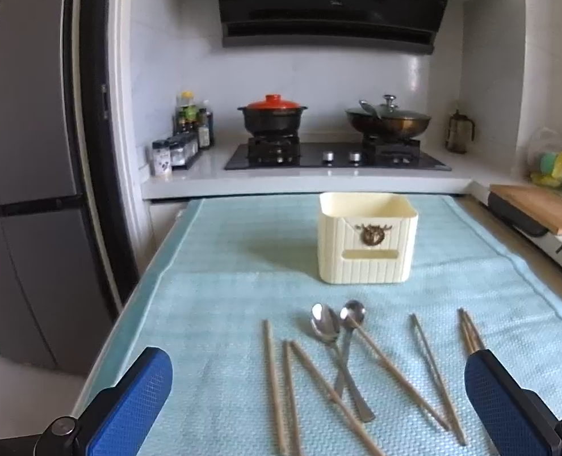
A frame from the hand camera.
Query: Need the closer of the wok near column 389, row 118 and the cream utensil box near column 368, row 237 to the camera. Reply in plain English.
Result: Comparing the wok near column 389, row 118 with the cream utensil box near column 368, row 237, the nearer to the camera is the cream utensil box.
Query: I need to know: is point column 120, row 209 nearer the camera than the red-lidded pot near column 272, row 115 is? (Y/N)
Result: Y
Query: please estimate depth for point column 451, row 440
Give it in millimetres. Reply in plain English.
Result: The range from the camera to point column 451, row 440 is 291 mm.
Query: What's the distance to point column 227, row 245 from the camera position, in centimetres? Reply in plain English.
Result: Point column 227, row 245 lies at roughly 74.2 cm from the camera.
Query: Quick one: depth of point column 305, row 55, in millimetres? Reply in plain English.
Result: Looking through the camera, point column 305, row 55 is about 1375 mm away.
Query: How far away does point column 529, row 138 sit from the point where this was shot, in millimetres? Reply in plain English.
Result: The distance between the lens and point column 529, row 138 is 1000 mm.
